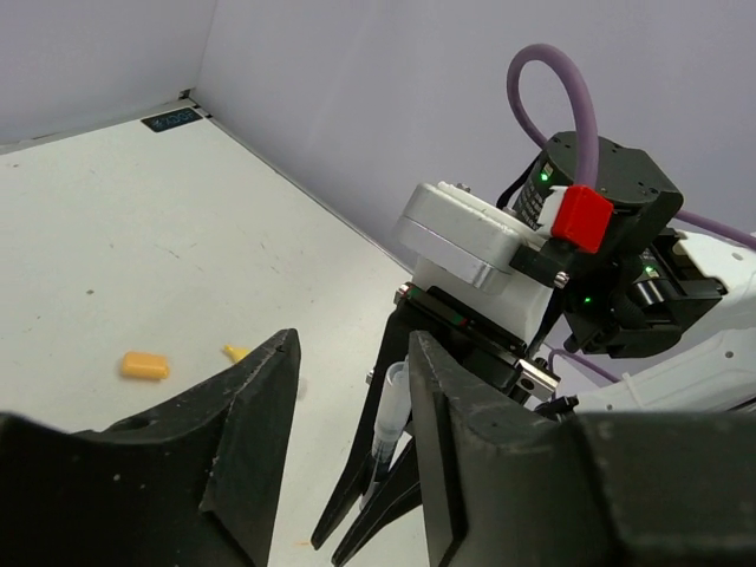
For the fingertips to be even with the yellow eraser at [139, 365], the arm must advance 14.7cm.
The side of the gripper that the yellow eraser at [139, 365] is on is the left.
